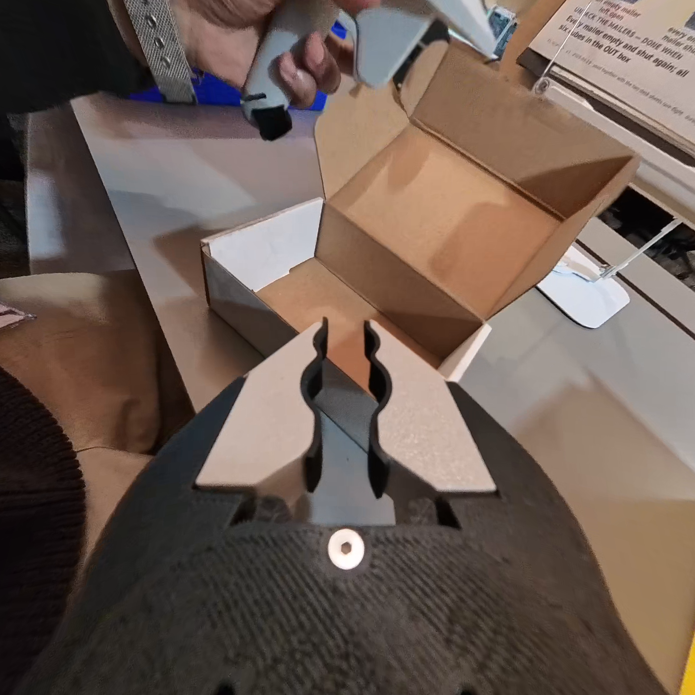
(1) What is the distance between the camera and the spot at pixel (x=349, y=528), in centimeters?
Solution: 5.3
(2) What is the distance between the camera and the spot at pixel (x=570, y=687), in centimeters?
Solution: 3.7
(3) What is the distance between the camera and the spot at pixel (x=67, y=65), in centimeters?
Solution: 17.4
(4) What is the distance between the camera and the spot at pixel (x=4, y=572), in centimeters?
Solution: 13.5
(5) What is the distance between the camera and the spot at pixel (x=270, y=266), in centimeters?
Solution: 21.5
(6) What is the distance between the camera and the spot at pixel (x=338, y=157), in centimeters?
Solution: 20.9
